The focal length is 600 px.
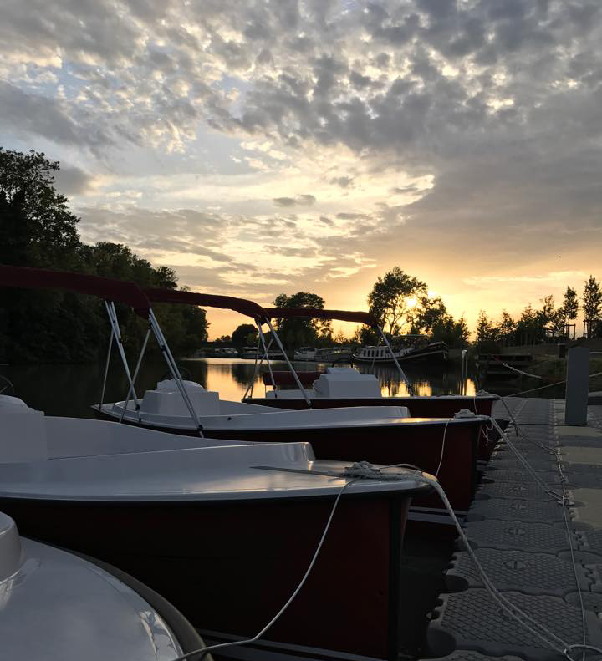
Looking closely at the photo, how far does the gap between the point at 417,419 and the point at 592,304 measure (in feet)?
215

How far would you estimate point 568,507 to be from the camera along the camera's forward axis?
21.8ft

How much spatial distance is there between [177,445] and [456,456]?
11.2ft

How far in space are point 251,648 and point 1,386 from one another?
1068 inches

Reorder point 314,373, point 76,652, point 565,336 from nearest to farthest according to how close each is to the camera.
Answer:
point 76,652 → point 314,373 → point 565,336

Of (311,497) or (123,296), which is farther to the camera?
(123,296)

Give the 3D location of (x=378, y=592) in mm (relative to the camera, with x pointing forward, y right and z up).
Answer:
(3791, 490, -1659)

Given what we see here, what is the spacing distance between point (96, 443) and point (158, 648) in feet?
12.4

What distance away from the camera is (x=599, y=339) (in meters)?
56.5

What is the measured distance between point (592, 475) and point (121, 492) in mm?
6904

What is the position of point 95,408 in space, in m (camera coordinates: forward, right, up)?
(10.87, -3.73, -1.41)

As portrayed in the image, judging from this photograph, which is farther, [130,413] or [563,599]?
[130,413]

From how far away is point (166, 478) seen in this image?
4.18 m

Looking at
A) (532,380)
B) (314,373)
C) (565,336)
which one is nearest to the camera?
(314,373)

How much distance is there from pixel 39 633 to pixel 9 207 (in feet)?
161

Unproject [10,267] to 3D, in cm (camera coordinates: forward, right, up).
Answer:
(573, -278, 60)

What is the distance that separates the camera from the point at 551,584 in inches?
181

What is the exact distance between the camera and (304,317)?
12.1 metres

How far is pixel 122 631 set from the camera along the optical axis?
2459 millimetres

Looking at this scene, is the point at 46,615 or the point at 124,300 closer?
the point at 46,615

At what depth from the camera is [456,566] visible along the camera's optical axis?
5.12 m

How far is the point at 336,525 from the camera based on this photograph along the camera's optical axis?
3734 mm

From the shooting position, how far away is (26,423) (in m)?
4.79
